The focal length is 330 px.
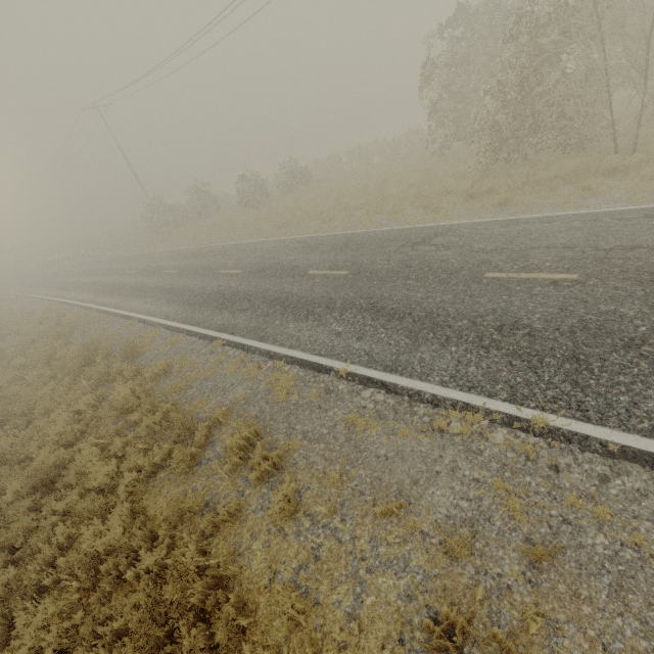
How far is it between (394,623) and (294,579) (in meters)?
1.32

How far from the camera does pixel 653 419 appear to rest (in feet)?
13.4

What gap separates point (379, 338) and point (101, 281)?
76.7 feet

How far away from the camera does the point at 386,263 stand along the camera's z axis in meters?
10.0

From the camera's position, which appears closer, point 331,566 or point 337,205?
point 331,566

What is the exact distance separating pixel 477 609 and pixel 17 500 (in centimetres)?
908

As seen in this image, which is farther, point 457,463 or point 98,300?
point 98,300

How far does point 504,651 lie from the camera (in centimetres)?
294

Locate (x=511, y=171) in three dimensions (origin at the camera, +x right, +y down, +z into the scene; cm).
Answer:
(742, -627, 1315)

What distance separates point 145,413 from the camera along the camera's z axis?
782cm

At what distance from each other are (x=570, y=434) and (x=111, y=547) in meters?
6.96

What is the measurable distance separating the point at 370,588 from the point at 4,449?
10.2 metres

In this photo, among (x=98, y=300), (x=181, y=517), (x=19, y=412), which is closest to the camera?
(x=181, y=517)

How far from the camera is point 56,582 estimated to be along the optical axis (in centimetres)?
534

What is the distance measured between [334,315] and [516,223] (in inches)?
238

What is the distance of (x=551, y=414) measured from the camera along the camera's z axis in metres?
4.60

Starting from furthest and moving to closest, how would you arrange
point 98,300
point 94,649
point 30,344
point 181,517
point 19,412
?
point 98,300 > point 30,344 > point 19,412 > point 181,517 > point 94,649

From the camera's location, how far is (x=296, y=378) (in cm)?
741

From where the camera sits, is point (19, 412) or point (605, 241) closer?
point (605, 241)

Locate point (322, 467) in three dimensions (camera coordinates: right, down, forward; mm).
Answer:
(-75, 2289, 5328)

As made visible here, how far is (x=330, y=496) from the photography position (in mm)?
4887

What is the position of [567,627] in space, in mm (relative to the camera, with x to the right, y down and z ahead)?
(2257, 2822, 3066)
